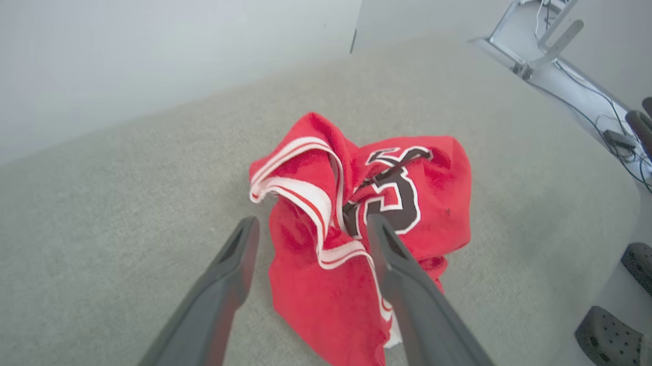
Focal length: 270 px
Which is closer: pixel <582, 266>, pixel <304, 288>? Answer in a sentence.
Pixel <582, 266> and pixel <304, 288> differ in depth, and the closer of them is pixel <304, 288>.
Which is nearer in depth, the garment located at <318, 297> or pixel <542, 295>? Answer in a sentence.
Of the garment located at <318, 297> and pixel <542, 295>, the camera is closer to the garment located at <318, 297>.
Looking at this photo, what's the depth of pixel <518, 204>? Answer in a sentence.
From the look of it, pixel <518, 204> is 35.7 centimetres from the camera.
